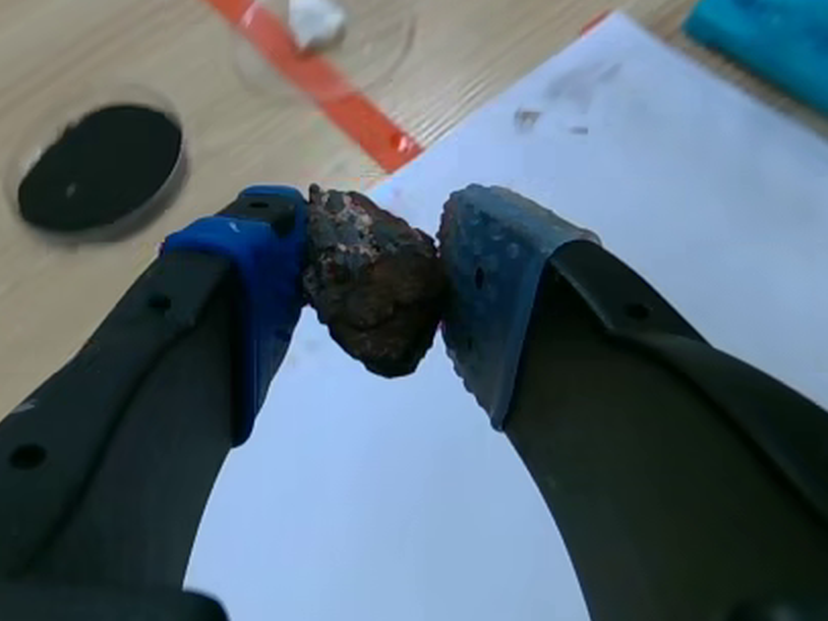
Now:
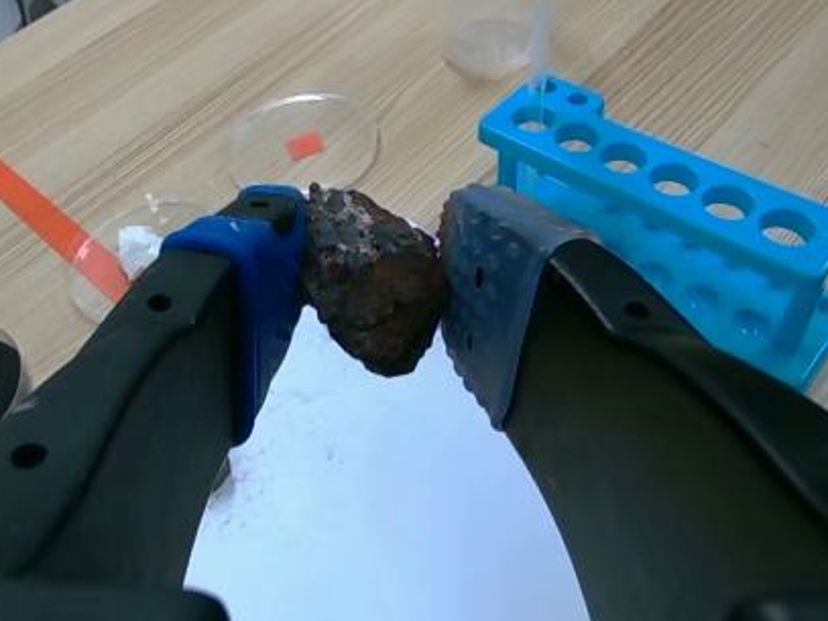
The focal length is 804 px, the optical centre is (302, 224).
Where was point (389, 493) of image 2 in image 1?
hidden
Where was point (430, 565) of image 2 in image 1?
hidden
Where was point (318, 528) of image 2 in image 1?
hidden
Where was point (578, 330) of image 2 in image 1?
on the gripper
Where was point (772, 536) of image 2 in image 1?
on the gripper
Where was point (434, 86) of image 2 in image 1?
out of view
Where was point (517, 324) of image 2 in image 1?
on the gripper
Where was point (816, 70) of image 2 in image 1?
out of view
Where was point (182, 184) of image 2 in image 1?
out of view
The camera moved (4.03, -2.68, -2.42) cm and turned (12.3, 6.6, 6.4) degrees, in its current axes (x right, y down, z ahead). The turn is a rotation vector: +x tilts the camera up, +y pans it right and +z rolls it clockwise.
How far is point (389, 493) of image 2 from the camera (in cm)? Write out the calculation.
In image 1: hidden, so can't triangulate
Depth ≈ 32.6 cm
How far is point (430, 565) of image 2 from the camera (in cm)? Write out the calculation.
In image 1: hidden, so can't triangulate
Depth ≈ 30.4 cm
